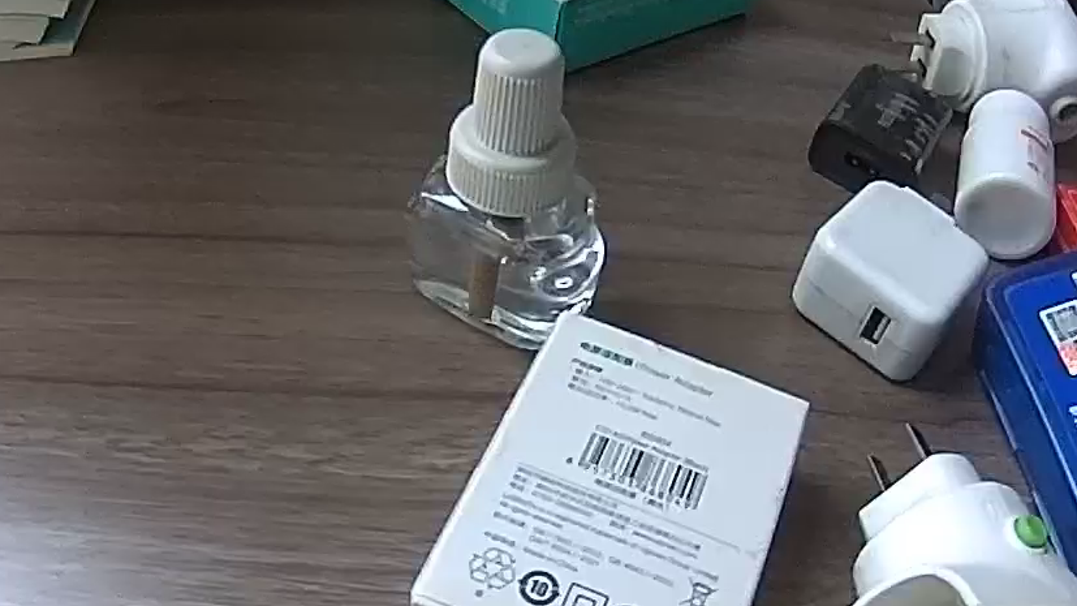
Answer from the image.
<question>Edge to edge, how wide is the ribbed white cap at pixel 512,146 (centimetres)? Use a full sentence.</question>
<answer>In reality, the ribbed white cap at pixel 512,146 is 2.4 cm wide.</answer>
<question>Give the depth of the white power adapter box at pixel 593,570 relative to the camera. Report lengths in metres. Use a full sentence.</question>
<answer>The white power adapter box at pixel 593,570 has a depth from the camera of 0.178 m.</answer>
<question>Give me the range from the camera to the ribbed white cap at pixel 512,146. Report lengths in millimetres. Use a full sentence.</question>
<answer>Measured from the camera, the ribbed white cap at pixel 512,146 is 197 mm away.</answer>
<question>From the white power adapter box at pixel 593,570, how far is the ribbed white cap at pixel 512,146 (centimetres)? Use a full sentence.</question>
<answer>The Euclidean distance from the white power adapter box at pixel 593,570 to the ribbed white cap at pixel 512,146 measures 8.7 cm.</answer>
